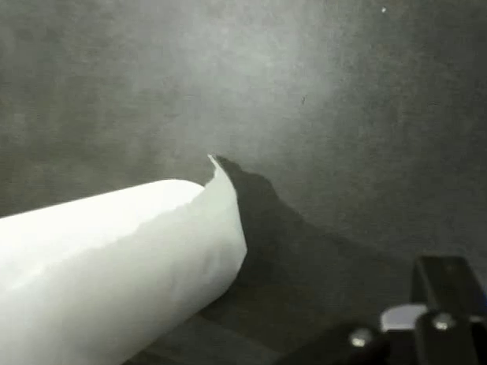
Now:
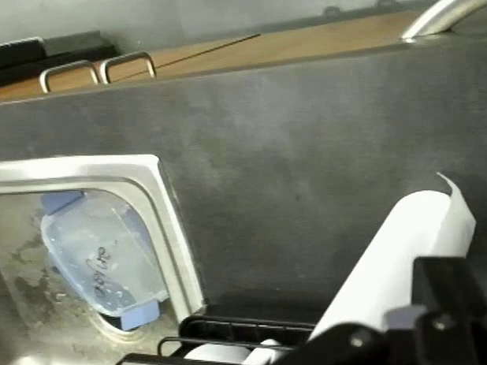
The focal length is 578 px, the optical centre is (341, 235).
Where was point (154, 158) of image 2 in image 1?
out of view
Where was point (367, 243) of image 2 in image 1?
hidden
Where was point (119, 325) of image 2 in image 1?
out of view
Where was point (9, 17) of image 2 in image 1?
out of view
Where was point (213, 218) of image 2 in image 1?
out of view
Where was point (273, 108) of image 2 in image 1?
out of view
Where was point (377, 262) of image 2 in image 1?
out of view
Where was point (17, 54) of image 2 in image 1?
out of view
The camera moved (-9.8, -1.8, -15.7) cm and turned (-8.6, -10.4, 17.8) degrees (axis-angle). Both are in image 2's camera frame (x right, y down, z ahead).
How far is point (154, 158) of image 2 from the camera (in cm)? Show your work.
In image 1: out of view, so can't triangulate
Depth by eye ≈ 51.8 cm
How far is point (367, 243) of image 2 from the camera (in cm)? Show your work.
In image 1: hidden, so can't triangulate
Depth by eye ≈ 47.8 cm
